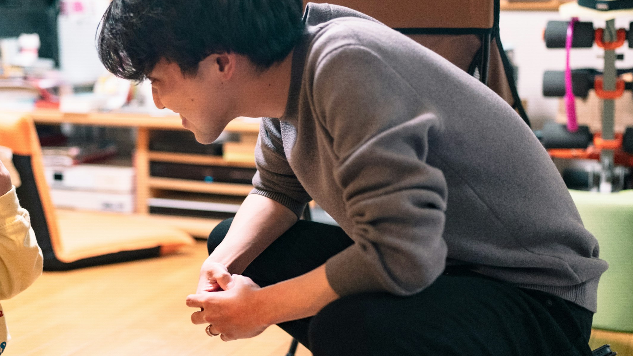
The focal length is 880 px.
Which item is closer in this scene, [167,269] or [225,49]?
[225,49]

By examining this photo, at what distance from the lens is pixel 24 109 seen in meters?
3.37

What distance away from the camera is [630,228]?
2.16 m

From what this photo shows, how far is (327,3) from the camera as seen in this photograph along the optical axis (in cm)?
142

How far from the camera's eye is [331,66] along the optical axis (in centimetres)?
101

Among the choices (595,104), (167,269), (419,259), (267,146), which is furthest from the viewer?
(595,104)

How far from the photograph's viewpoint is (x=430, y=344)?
3.46ft

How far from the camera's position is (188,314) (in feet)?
7.47

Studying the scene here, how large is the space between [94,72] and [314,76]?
277cm

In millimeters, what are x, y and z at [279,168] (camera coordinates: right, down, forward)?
(-57, -14, 1362)

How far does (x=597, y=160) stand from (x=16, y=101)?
2.22m

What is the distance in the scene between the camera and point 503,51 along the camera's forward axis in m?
1.74

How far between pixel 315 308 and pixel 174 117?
2175 mm

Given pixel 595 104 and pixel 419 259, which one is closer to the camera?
pixel 419 259

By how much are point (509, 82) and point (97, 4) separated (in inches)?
91.8

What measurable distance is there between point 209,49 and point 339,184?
0.73 feet

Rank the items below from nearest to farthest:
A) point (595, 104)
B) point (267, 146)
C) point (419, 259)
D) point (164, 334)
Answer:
1. point (419, 259)
2. point (267, 146)
3. point (164, 334)
4. point (595, 104)

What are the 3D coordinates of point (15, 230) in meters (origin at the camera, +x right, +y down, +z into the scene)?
(-0.47, 0.08, 1.34)

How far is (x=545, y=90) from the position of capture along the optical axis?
8.88 feet

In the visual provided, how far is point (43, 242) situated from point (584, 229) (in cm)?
185

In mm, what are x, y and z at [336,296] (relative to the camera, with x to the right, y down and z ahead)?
(23, 140, 1053)

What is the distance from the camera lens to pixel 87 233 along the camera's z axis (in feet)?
9.37
